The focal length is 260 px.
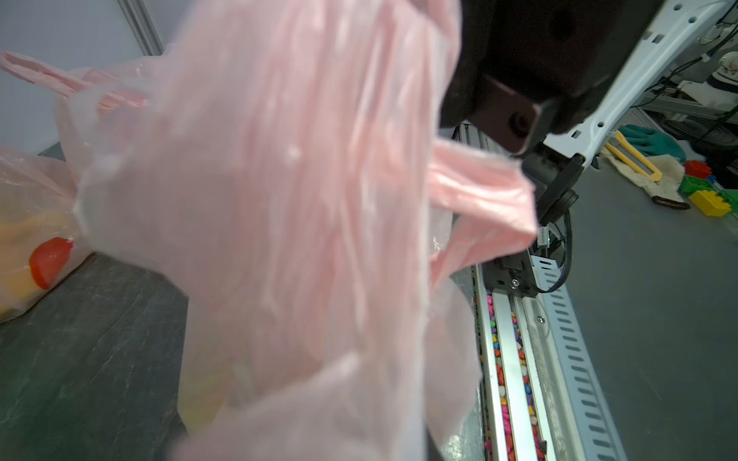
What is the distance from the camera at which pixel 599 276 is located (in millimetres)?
391

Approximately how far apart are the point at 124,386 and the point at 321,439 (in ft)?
1.00

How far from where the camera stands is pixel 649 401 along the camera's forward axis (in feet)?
0.96

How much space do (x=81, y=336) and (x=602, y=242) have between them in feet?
2.34

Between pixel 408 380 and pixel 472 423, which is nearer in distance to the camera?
pixel 408 380

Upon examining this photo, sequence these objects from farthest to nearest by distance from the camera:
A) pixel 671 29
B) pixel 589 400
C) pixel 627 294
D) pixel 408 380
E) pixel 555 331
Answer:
1. pixel 627 294
2. pixel 555 331
3. pixel 589 400
4. pixel 671 29
5. pixel 408 380

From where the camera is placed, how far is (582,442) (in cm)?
26.2

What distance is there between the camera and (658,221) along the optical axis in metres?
0.48

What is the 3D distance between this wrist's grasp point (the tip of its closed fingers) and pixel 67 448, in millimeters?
309

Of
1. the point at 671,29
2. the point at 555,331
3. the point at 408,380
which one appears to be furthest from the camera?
the point at 555,331

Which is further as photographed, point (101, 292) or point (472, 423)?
point (101, 292)

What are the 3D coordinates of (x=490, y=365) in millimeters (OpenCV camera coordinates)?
(138, 150, 301)

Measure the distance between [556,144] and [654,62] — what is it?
0.296 ft

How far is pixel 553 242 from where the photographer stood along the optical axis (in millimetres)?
424

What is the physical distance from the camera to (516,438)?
0.26m

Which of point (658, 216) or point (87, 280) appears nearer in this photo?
point (87, 280)

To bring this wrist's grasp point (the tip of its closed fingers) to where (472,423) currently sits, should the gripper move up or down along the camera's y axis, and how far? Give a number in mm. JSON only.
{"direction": "down", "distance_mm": 136}

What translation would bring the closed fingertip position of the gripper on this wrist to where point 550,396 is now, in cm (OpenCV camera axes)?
(19.7, 12.5, 19.0)

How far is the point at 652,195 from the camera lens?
0.52m

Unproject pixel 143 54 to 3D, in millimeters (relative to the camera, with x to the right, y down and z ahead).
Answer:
(-526, -373, 593)

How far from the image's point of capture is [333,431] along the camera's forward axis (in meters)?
0.06

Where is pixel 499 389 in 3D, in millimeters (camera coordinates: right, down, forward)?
(141, 168, 286)

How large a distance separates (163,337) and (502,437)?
1.193 feet

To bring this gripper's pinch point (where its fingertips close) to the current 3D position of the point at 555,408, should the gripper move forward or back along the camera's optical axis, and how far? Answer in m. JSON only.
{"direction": "forward", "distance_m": 0.183}

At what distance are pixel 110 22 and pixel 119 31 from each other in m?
0.02

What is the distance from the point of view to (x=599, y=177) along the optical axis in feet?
1.81

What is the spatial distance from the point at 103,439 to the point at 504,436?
36.7cm
